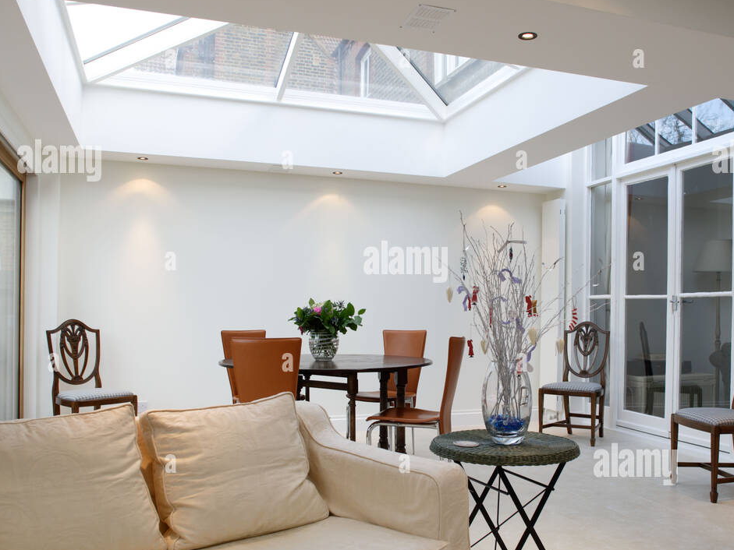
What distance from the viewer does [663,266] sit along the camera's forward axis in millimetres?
5899

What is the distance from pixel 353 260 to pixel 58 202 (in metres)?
2.70

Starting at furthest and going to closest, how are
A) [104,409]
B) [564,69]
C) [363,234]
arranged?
[363,234] → [564,69] → [104,409]

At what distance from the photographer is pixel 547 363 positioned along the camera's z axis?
23.4ft

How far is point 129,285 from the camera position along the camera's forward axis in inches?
244

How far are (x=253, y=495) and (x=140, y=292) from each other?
14.8ft

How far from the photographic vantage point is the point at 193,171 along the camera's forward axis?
6.40 meters

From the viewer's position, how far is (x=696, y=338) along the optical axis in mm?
5408

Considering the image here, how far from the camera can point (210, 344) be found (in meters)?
6.36

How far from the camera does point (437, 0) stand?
2884 millimetres

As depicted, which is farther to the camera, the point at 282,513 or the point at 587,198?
the point at 587,198

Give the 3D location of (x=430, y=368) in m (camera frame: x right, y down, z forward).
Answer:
(0.68, 0.99, 7.00)

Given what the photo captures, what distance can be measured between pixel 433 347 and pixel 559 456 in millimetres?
4737

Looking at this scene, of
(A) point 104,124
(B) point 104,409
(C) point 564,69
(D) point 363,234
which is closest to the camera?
(B) point 104,409

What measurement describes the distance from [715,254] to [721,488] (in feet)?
6.29

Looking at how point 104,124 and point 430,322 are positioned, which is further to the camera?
point 430,322

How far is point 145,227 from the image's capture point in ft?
20.5

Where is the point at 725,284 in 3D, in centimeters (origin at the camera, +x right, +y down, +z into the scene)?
(284, 8, 514)

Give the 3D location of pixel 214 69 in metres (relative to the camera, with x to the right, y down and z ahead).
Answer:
(-1.30, -1.76, 5.89)

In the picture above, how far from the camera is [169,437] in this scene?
6.84 ft

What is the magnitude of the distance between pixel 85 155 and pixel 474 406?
4508 mm

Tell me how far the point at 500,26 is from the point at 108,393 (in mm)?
4110
